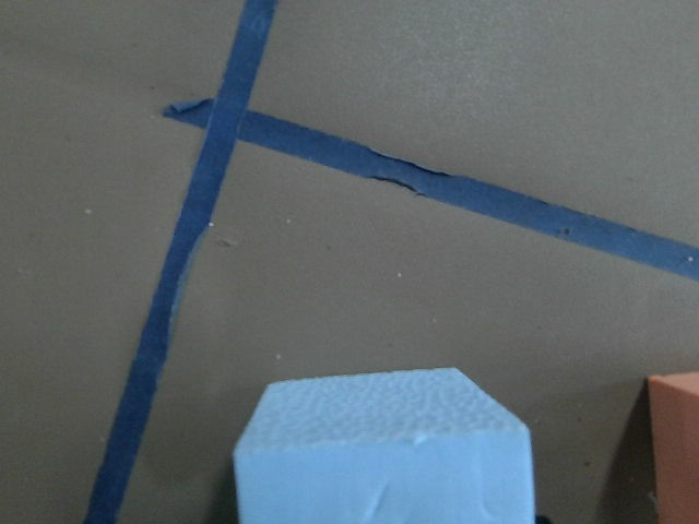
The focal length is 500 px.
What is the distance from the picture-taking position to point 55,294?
0.154 m

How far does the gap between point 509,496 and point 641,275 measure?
97mm

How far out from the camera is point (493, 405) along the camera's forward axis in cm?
12.0

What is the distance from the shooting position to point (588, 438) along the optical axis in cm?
15.9

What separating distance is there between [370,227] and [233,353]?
0.058 m

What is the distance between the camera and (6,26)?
0.505 feet

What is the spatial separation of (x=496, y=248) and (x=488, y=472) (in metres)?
0.078

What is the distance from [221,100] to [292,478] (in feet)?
0.370

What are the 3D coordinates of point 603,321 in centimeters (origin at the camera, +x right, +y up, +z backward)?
(8.0, -1.9, -16.0)

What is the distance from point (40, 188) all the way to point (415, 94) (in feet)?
0.390

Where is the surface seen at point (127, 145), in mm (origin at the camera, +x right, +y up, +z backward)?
(-69, 35, -155)

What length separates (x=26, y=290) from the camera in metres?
0.154

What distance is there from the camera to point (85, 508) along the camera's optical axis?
155mm

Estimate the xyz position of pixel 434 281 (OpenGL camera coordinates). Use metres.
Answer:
(0.026, -0.007, -0.158)

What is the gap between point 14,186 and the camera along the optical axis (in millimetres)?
154

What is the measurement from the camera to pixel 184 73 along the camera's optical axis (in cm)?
15.6

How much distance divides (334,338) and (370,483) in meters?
0.064

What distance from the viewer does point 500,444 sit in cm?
9.8
